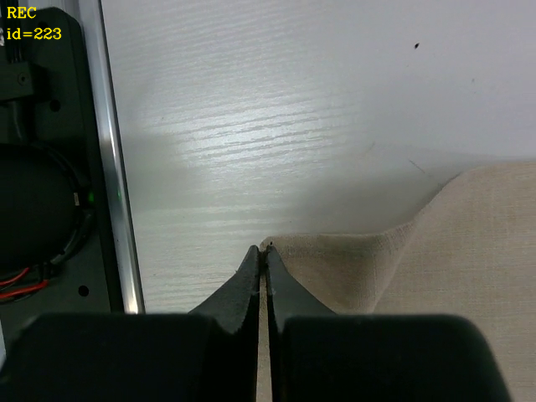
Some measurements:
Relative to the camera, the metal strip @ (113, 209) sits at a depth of 184 mm.
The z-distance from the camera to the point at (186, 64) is 175 mm.
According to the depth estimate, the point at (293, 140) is 171 mm from the camera.
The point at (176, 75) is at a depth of 176 mm.
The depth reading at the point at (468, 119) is 161 mm.
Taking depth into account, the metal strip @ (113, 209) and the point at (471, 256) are 194 mm apart.
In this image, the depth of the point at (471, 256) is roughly 167 mm.
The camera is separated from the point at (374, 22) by 162 mm.
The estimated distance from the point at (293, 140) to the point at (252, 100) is 30 mm.
